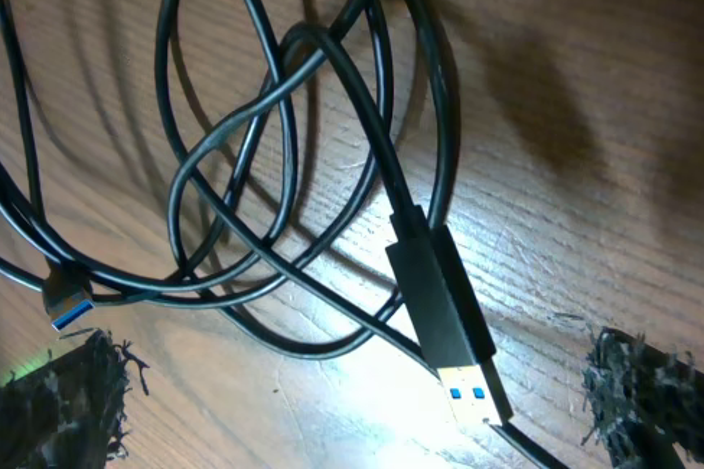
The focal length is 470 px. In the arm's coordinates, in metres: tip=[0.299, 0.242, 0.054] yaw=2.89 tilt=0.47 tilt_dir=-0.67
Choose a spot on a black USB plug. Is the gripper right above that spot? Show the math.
Black USB plug: pixel (440, 300)
Where the gripper would land: (427, 273)
Error right in the image ≈ 0.016 m
Error up in the image ≈ 0.014 m (measured parallel to the ground, though from here the point appears below the landing spot)
Image right, in the arm's axes = (cos(yaw), sin(yaw)) = (cos(2.89), sin(2.89)) = (-0.969, 0.249)
Image up, in the arm's axes = (-sin(yaw), cos(yaw)) = (-0.249, -0.969)
Move = error right × image right + error up × image up = 0.016 × (-0.969, 0.249) + 0.014 × (-0.249, -0.969) = (-0.019, -0.010) m
Target = tip + move = (0.299, 0.242) + (-0.019, -0.010) = (0.280, 0.232) m
Distance to move = √((-0.019)² + (-0.010)²) = 0.021 m
Lined up (within 0.02 m)? 0.021 ≥ 0.02, so no
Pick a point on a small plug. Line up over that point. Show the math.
Small plug: pixel (68, 289)
Where the gripper would land: (427, 273)
Error right in the image ≈ -0.113 m
Error up in the image ≈ -0.010 m
Image right, in the arm's axes = (cos(yaw), sin(yaw)) = (cos(2.89), sin(2.89)) = (-0.969, 0.249)
Image up, in the arm's axes = (-sin(yaw), cos(yaw)) = (-0.249, -0.969)
Move = error right × image right + error up × image up = -0.113 × (-0.969, 0.249) + (-0.010) × (-0.249, -0.969) = (0.112, -0.018) m
Target = tip + move = (0.299, 0.242) + (0.112, -0.018) = (0.411, 0.224) m
Distance to move = √(0.112² + (-0.018)²) = 0.113 m
Already lined up (within 0.02 m)? 0.113 ≥ 0.02, so no
